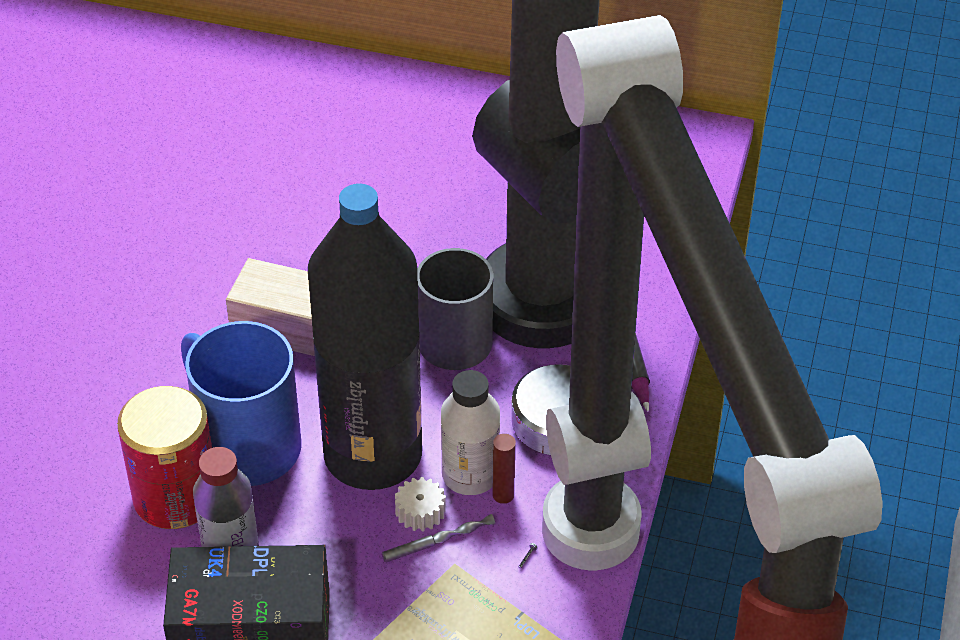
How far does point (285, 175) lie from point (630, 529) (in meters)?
0.57

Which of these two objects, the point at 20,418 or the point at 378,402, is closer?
the point at 378,402

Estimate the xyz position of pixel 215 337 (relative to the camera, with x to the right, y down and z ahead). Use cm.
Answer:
(-22.8, 1.5, 168.7)

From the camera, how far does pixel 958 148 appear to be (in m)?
2.92

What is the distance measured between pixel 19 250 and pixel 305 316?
0.32 m

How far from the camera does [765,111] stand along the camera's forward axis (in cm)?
202.8

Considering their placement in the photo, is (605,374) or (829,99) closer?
(605,374)

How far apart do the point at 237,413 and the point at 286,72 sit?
0.57 m

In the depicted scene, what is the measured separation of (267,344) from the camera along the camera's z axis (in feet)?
5.57

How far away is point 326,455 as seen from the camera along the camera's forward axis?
1.71 meters

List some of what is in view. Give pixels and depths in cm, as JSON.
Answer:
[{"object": "mug", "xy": [245, 374], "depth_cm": 173.4}, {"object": "bottle", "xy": [224, 501], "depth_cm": 158.0}]

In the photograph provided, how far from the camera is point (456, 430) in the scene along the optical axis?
164.5 centimetres

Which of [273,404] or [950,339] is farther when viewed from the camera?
[950,339]

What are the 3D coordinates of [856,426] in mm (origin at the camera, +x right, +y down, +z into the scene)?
(491, 139, 2555)

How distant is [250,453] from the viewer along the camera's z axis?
5.505 ft

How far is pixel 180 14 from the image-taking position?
2147 mm

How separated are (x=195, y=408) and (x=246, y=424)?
0.05m

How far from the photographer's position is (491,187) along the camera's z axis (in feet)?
6.46
